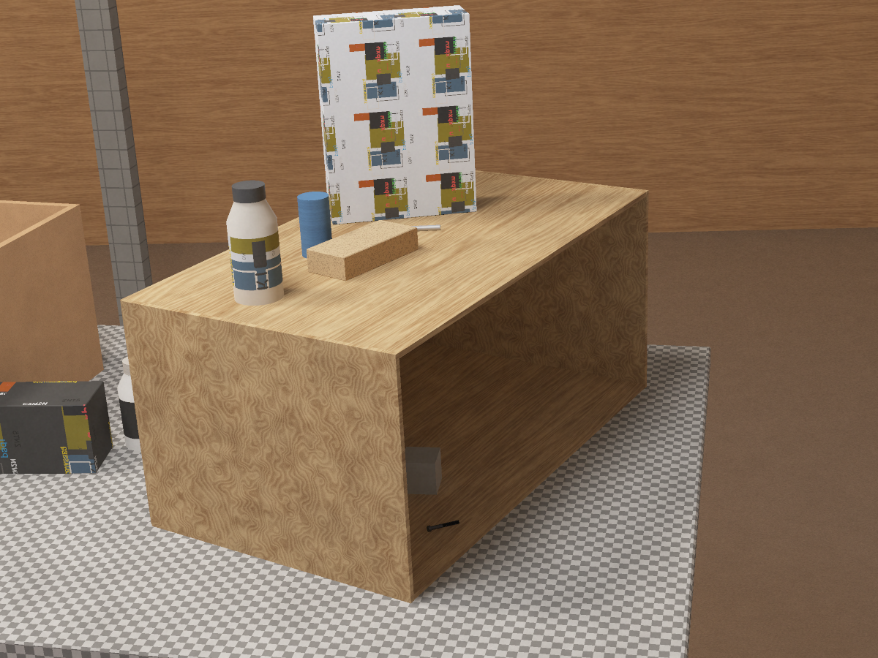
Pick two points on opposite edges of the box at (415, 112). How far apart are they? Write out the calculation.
Real span ≈ 16.0 cm
Opposite edges: (321, 120), (472, 108)
Span in pixels = √((472 − 321)² + (120 − 108)²) = 151 px
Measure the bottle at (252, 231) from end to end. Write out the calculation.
Real span ≈ 11.5 cm
Opposite edges: (247, 180), (260, 305)
Span in pixels = √((260 − 247)² + (305 − 180)²) = 126 px
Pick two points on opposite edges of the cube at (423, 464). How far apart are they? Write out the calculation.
Real span ≈ 4.8 cm
Opposite edges: (423, 447), (423, 493)
Span in pixels = 493 − 447 = 46 px
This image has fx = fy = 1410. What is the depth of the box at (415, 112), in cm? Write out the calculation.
Depth = focal length × real span ÷ span in pixels = 1410 × 16.0 ÷ 151 = 149.4 cm
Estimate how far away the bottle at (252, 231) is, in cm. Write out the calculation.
Depth = focal length × real span ÷ span in pixels = 1410 × 11.5 ÷ 126 = 128.7 cm
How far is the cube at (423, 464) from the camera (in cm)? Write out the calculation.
Depth = focal length × real span ÷ span in pixels = 1410 × 4.8 ÷ 46 = 147.1 cm
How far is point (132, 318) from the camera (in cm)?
132.9
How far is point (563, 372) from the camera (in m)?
1.71
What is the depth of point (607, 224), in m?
1.62
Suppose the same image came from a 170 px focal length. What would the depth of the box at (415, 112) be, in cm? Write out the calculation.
Depth = focal length × real span ÷ span in pixels = 170 × 16.0 ÷ 151 = 18.0 cm
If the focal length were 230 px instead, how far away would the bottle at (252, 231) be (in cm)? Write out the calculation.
Depth = focal length × real span ÷ span in pixels = 230 × 11.5 ÷ 126 = 21.0 cm
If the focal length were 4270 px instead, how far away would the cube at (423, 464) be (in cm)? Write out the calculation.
Depth = focal length × real span ÷ span in pixels = 4270 × 4.8 ÷ 46 = 445.6 cm
